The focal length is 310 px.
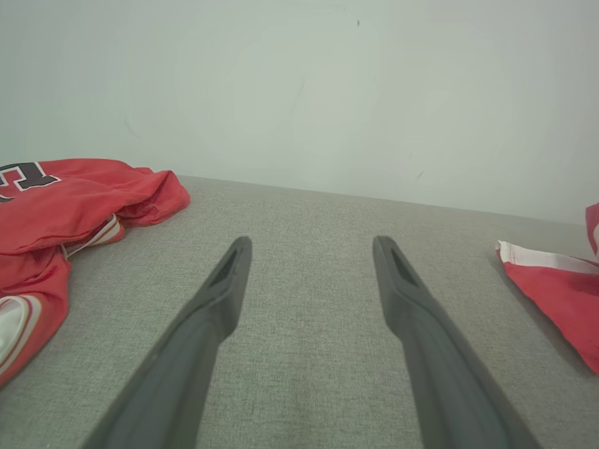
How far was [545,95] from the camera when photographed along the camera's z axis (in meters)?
0.546

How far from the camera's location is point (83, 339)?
7.63 inches

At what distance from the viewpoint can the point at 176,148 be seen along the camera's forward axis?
0.597m

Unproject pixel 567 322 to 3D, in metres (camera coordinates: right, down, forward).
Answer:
(0.222, 0.081, 0.228)

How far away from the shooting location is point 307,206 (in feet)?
1.290

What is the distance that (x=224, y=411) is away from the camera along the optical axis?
16.6cm

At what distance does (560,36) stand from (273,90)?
1.709 feet

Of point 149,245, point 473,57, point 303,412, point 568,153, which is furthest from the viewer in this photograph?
point 568,153

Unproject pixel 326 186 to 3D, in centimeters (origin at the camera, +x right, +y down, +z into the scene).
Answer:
(5.7, -7.9, 63.0)

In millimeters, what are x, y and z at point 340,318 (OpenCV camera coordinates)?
(33, 73, 228)

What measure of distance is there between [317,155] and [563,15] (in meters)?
0.491

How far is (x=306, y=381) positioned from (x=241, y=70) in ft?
1.714

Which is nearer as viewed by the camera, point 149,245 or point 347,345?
point 347,345

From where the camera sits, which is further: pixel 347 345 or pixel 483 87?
pixel 483 87

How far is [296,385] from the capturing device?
0.599 feet

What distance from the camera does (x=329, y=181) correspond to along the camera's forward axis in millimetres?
625

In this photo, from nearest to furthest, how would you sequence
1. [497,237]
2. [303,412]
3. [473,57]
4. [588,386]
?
1. [303,412]
2. [588,386]
3. [497,237]
4. [473,57]

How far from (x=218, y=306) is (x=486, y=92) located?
654mm

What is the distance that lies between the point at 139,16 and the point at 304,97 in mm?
302

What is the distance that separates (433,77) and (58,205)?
58.6cm

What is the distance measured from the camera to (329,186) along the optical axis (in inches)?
24.76

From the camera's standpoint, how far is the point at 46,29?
19.99 inches

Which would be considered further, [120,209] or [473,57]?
[473,57]
